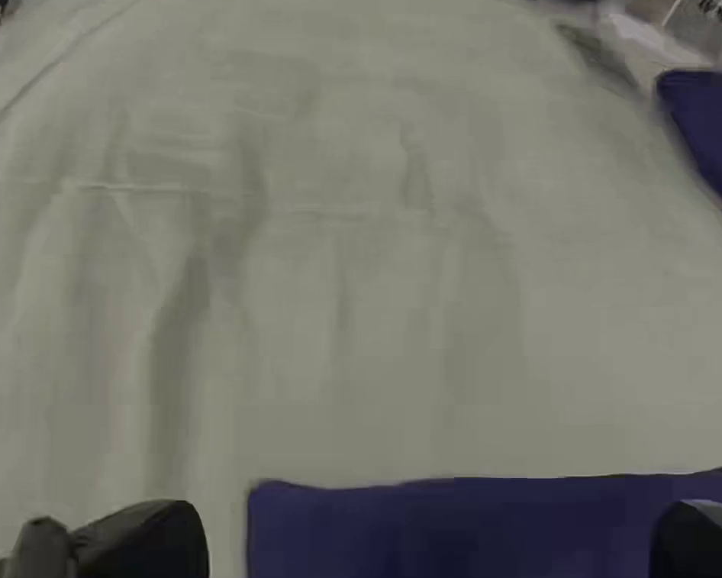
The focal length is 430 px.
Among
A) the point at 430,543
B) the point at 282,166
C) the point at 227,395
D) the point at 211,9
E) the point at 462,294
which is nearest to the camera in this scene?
the point at 430,543

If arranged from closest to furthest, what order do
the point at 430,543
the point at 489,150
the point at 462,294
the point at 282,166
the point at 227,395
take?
1. the point at 430,543
2. the point at 227,395
3. the point at 462,294
4. the point at 282,166
5. the point at 489,150

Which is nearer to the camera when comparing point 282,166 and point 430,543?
point 430,543

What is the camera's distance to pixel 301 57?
311 millimetres

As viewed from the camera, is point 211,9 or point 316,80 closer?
point 316,80

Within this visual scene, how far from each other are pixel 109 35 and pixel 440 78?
1.009 feet

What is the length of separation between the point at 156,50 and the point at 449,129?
24.9cm

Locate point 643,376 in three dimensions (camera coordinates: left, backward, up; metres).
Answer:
(-0.141, -0.183, -0.044)

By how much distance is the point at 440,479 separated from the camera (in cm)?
14.9

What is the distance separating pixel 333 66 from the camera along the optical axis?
0.309 meters

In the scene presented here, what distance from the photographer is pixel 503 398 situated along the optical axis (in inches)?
6.72

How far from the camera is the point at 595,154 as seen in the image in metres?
0.293

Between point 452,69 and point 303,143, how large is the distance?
17.0 cm

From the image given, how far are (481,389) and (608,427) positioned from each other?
0.064 meters

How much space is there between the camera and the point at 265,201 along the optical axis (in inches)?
8.60

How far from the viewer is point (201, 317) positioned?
0.177 metres

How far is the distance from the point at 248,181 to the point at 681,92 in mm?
413

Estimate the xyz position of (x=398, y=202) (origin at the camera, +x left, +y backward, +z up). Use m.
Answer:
(-0.019, -0.228, 0.046)

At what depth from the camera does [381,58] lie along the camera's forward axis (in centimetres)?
32.6

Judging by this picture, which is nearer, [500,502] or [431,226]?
[500,502]

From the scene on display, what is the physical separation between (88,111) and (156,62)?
2.91 inches

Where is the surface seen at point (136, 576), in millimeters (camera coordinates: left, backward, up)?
(47, -67, -55)

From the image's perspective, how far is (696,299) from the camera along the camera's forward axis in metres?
0.220
